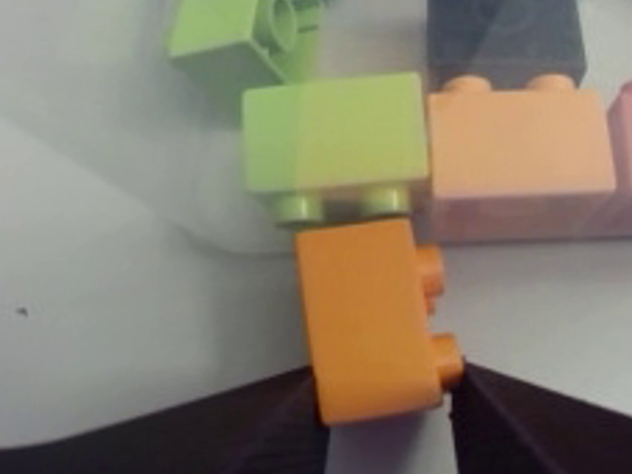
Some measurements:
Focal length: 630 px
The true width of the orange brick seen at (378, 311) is 20 mm.
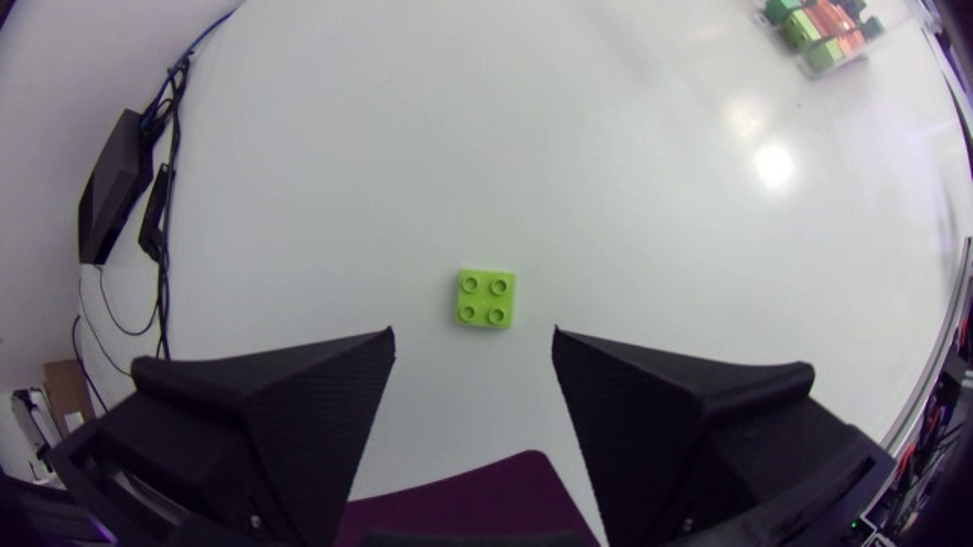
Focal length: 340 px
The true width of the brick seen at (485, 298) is 34 mm.
